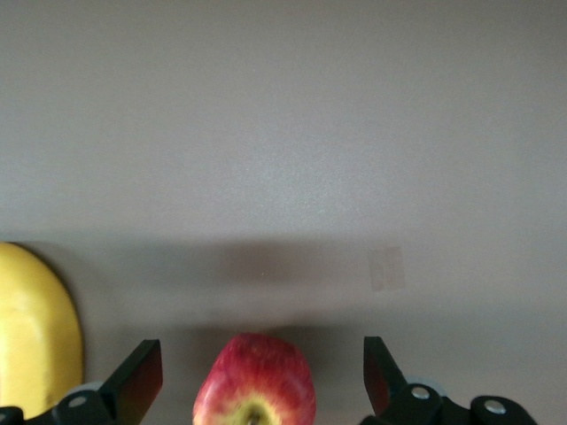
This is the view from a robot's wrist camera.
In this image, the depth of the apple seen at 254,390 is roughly 0.172 m.
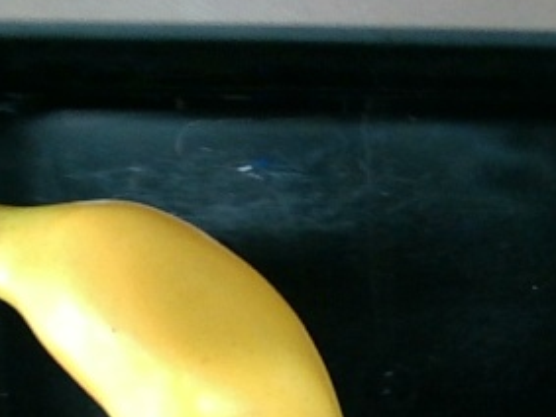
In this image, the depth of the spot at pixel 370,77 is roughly 0.253 m.
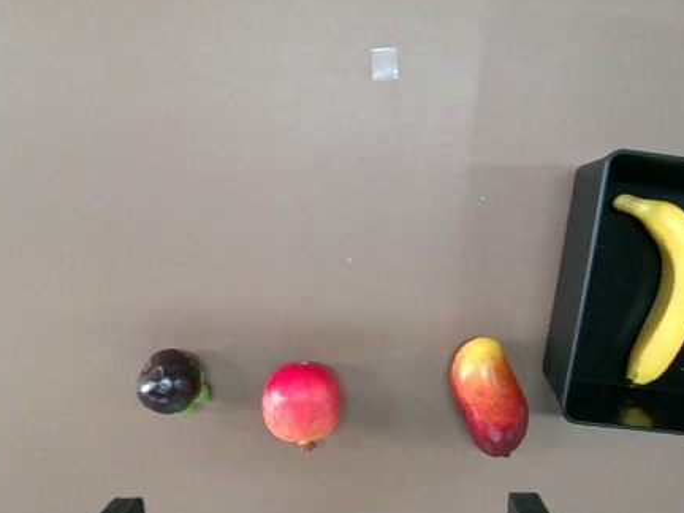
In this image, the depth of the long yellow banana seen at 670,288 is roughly 0.575 m.
